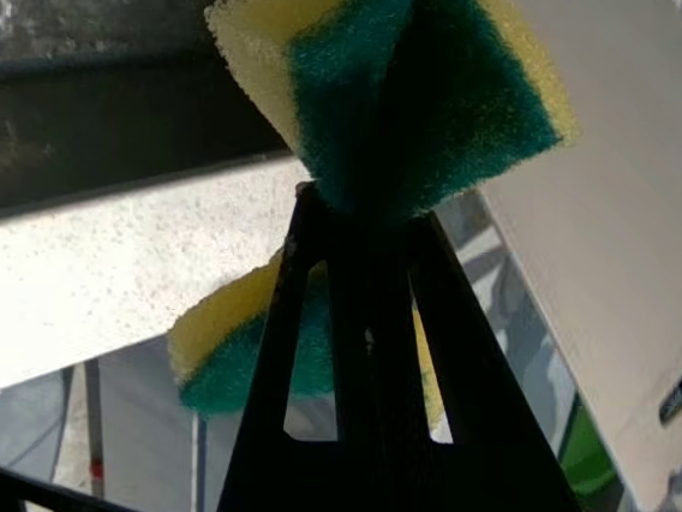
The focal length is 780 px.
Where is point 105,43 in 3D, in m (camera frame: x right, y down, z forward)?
(-0.192, -0.170, 0.607)

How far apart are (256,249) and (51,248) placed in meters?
0.14

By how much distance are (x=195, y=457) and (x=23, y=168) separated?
0.84 m

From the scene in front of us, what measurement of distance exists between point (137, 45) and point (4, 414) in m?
0.67

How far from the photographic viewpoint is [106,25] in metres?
0.60

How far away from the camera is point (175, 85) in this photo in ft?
1.93

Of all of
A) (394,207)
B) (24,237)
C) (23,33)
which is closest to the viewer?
(394,207)

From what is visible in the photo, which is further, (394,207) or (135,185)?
(135,185)

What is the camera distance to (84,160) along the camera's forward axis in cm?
44.9

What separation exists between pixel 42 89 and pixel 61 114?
0.200 ft

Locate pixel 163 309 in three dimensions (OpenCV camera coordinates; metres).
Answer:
(-0.110, 0.032, 0.466)

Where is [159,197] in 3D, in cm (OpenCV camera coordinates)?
(-10.5, -3.3, 43.3)

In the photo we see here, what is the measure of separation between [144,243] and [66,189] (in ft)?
0.17

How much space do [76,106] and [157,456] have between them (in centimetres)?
88.2

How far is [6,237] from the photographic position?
1.241ft

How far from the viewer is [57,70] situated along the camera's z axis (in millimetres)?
583

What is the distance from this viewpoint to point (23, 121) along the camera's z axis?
49.3 centimetres

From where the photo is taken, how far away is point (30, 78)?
0.57m

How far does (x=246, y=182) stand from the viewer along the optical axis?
47.2 cm

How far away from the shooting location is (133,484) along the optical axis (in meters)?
1.39

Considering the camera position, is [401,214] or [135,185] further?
[135,185]

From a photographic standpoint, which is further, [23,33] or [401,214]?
[23,33]

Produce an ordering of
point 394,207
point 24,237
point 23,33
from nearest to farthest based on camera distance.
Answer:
point 394,207 < point 24,237 < point 23,33
